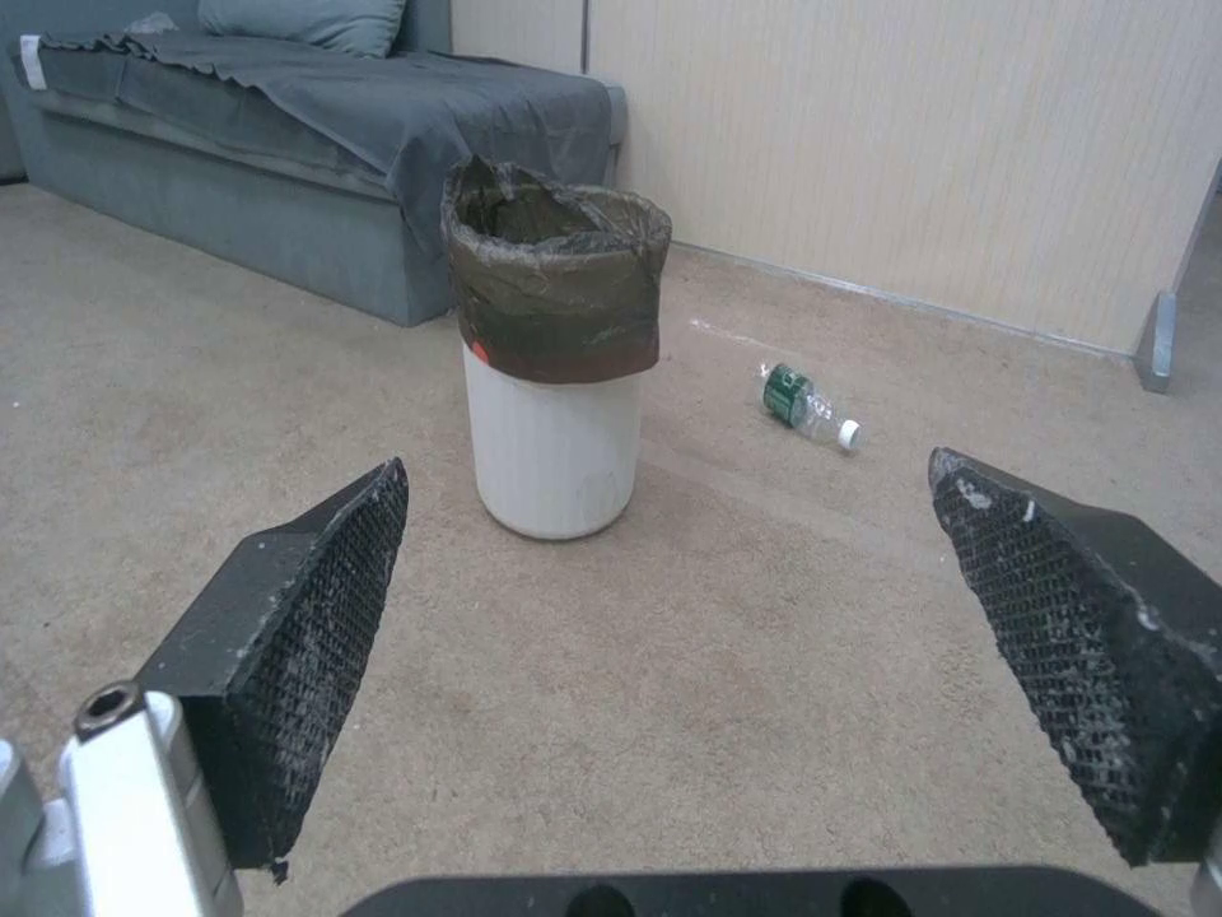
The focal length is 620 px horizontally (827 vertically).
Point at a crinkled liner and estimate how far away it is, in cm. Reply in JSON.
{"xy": [554, 263], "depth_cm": 56.5}
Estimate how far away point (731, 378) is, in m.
1.062
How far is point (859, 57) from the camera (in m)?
1.328
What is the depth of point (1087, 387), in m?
1.167
